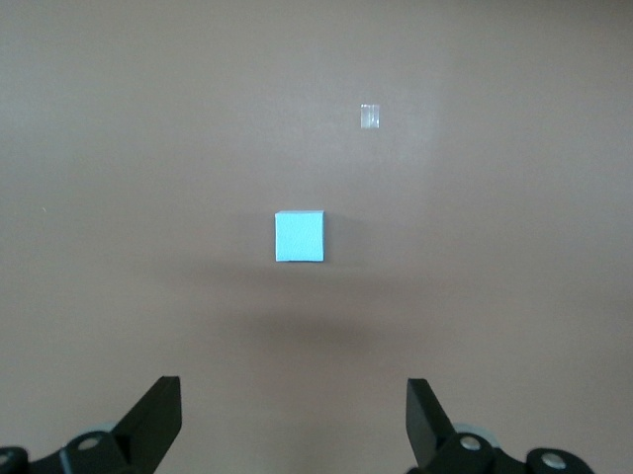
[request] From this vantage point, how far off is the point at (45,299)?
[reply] approximately 56 cm
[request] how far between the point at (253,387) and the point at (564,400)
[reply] approximately 46 cm
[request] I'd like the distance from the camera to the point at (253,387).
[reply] approximately 57 cm
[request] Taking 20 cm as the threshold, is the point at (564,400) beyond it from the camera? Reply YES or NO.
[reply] YES
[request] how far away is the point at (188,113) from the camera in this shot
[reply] approximately 51 cm
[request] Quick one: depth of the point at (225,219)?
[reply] approximately 53 cm
